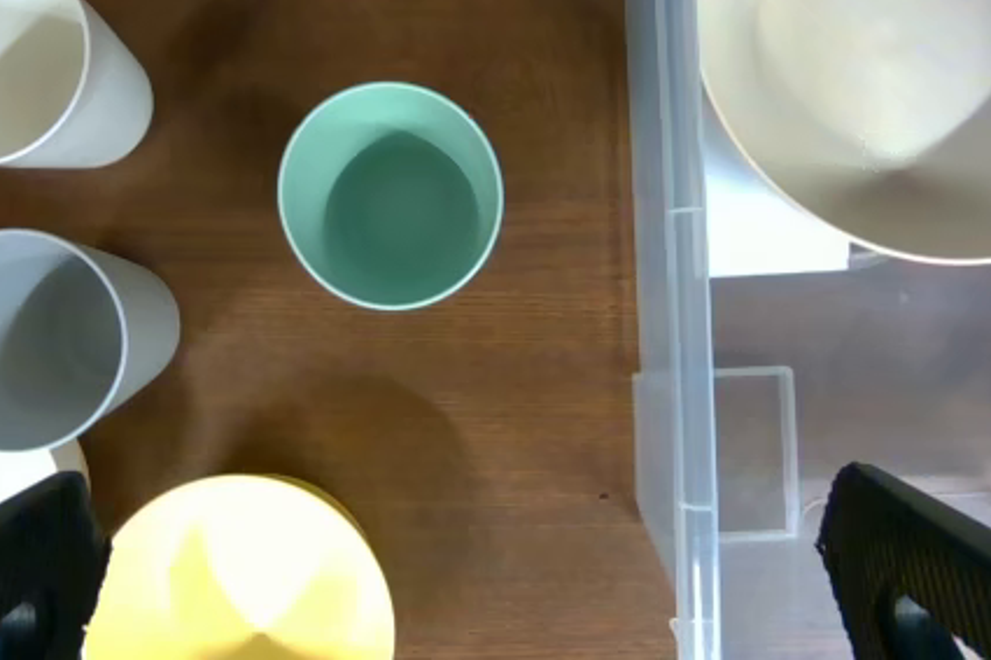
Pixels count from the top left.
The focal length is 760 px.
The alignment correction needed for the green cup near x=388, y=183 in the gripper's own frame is 3.6cm left and 5.2cm down.
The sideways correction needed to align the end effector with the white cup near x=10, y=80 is 19.6cm left.
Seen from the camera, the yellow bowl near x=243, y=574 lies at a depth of 33.2cm.
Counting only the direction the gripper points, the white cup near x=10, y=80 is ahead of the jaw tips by 24.6cm.
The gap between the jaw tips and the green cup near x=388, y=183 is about 25.1cm.
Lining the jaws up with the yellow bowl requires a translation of 10.0cm left and 20.5cm down.
